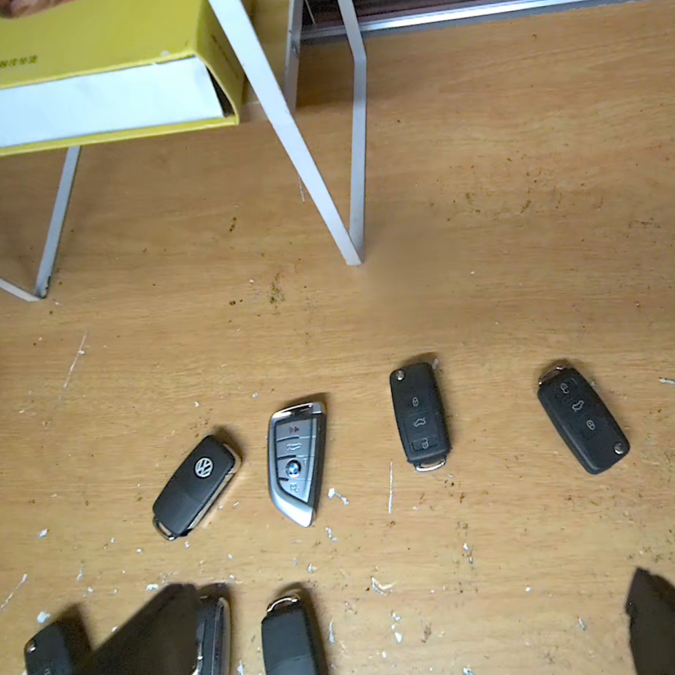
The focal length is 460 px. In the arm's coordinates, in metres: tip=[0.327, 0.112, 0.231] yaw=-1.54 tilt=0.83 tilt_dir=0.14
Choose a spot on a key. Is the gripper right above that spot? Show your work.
Key: at (589, 429)
Where the gripper would land: (446, 551)
Gap right in the image ~ 0.095 m
Gap up in the image ~ 0.070 m
Image right, in the arm's axes = (cos(yaw), sin(yaw)) = (cos(-1.54), sin(-1.54)) = (0.031, -1.000)
Image up, in the arm's axes = (-sin(yaw), cos(yaw)) = (1.000, 0.031)
Move = gap right * image right + gap up * image up = 0.095 * (0.031, -1.000) + 0.070 * (1.000, 0.031) = (0.073, -0.093) m
Goal = tip + move = (0.327, 0.112) + (0.073, -0.093) = (0.400, 0.019) m
Length of the move = sqrt(0.073**2 + (-0.093)**2) = 0.118 m
Lined up (within 0.02 m)? 0.118 >= 0.02, so no
